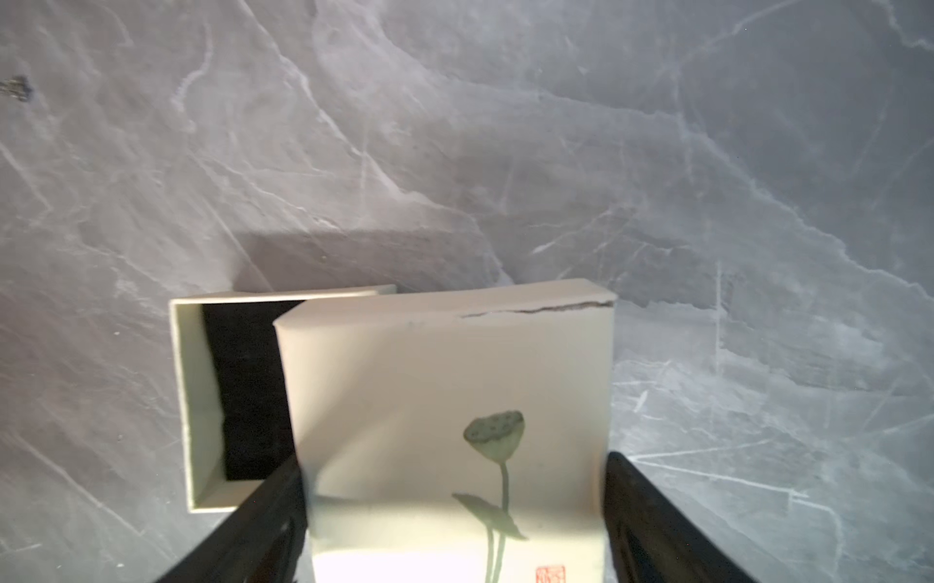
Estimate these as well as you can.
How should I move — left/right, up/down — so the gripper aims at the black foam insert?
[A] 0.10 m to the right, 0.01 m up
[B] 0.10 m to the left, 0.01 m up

B

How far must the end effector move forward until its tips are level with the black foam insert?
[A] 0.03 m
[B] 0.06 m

B

